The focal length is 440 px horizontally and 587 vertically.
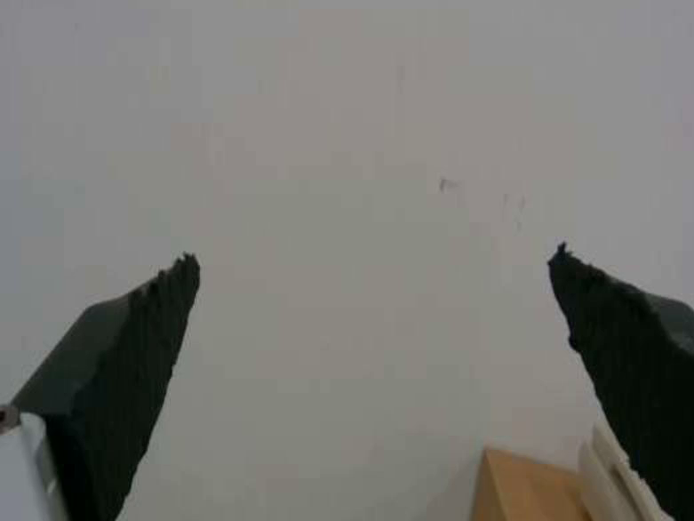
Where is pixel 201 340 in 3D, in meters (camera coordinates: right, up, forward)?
(-0.213, -0.088, 0.628)

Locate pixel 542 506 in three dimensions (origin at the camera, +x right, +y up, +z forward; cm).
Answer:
(22.0, -20.8, 48.4)

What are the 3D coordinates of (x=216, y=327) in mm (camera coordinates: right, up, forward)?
(-189, -73, 623)

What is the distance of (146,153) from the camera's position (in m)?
0.615

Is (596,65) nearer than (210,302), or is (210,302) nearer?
(596,65)

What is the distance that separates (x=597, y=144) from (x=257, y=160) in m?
0.432

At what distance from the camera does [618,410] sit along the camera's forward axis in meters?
0.100

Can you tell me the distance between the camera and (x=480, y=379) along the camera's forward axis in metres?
0.576

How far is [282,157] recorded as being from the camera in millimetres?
588

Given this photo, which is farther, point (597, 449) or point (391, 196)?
point (391, 196)

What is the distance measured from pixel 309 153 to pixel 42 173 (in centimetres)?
41.0

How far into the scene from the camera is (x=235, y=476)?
2.106 feet

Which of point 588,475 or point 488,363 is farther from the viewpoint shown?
point 488,363

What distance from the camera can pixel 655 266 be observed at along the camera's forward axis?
1.752ft

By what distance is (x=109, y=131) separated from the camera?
62.0cm

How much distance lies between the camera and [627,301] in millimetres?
97

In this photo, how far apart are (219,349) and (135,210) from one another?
0.640 feet

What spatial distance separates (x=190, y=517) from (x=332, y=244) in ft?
1.289

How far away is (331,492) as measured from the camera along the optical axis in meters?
0.623

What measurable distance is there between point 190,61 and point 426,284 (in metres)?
0.394

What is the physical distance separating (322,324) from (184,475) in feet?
0.937
